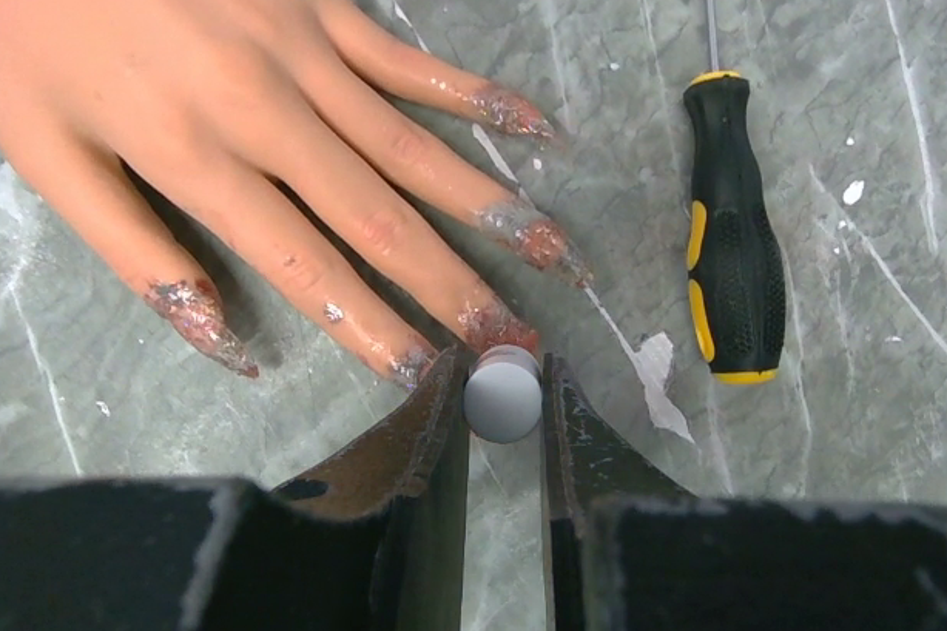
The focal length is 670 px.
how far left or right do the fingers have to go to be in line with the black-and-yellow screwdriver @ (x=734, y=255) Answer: Maybe 2.2 inches to the right.
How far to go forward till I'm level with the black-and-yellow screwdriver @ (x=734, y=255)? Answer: About 1.4 inches.
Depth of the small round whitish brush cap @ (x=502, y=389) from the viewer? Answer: Its depth is about 4.9 inches.
